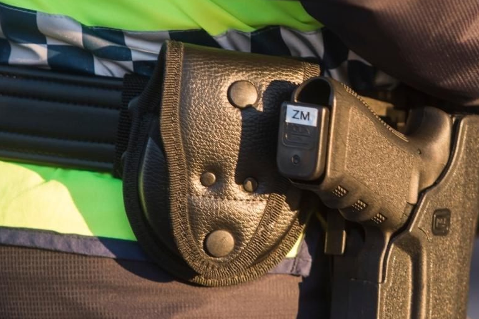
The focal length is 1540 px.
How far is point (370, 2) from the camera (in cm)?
78.8
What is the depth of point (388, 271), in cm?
87.9
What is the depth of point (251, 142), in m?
0.83
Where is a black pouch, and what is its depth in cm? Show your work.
Position in the image: (212, 163)
Opposite edges: (211, 285), (214, 48)
Apparent span = √((214 - 211)² + (285 - 48)²) = 237 px
Physical span ≈ 12.7 cm
Distance = focal length · physical span / apparent span = 1540 · 12.7 / 237 = 82.5 cm
